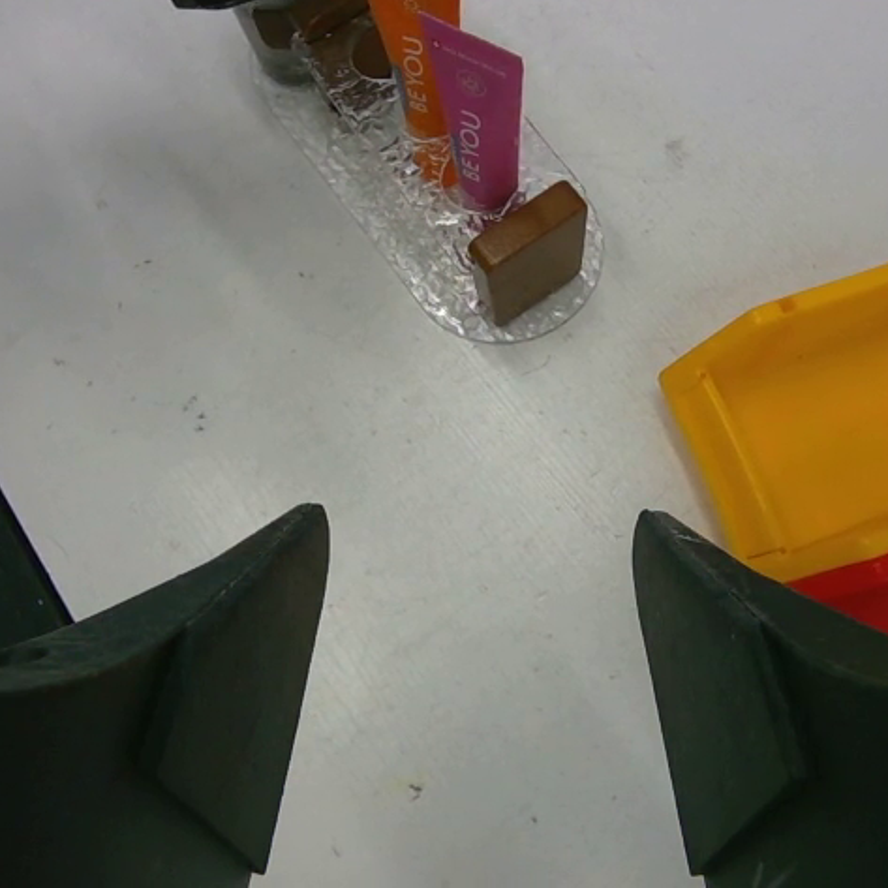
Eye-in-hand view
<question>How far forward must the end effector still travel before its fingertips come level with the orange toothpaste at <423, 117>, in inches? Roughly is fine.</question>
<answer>11</answer>
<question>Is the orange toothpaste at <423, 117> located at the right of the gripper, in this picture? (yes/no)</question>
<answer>No.</answer>
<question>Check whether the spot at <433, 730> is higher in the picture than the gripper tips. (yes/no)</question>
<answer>No.</answer>
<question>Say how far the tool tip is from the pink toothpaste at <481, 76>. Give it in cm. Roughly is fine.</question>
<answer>21</answer>
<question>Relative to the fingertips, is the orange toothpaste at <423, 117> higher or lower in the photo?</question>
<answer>Higher.</answer>
